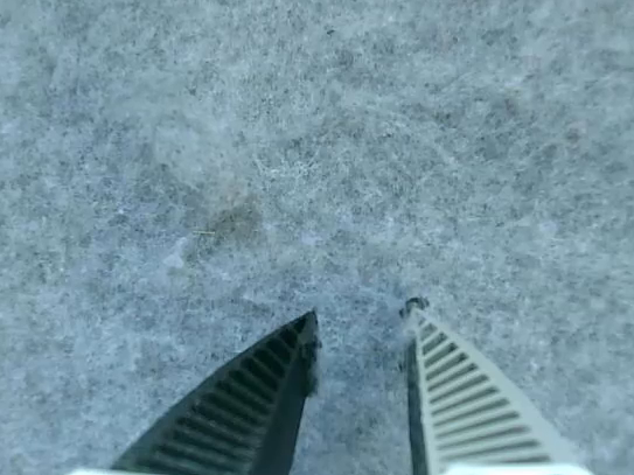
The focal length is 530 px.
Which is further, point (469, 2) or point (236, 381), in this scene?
point (469, 2)

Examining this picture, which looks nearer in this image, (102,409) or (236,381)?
(236,381)

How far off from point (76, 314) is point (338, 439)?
0.262ft

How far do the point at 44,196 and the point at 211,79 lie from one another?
59mm

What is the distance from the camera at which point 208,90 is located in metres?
0.146

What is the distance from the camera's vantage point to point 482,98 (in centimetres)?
12.9

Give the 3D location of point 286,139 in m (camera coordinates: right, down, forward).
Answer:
(-0.008, -0.026, 0.140)

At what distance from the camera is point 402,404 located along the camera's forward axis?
0.127 metres

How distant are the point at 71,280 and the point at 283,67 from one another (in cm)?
8.3

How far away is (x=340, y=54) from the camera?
13.9 cm

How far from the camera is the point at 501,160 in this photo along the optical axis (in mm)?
127

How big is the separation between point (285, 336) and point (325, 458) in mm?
35

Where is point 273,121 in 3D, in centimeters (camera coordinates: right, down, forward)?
(-1.1, -3.1, 14.1)

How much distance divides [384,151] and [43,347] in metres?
0.109

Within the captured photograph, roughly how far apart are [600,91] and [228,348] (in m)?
0.111

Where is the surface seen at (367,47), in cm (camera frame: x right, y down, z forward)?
(1.3, -4.9, 13.7)

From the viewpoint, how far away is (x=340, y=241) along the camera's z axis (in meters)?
0.134

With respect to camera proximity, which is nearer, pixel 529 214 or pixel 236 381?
pixel 236 381

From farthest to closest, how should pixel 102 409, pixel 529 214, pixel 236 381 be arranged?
pixel 102 409, pixel 529 214, pixel 236 381

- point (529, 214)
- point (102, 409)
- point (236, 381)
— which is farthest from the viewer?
point (102, 409)

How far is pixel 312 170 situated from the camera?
0.450 feet

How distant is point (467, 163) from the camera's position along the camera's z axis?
0.129m

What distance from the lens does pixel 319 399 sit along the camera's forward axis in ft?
0.434
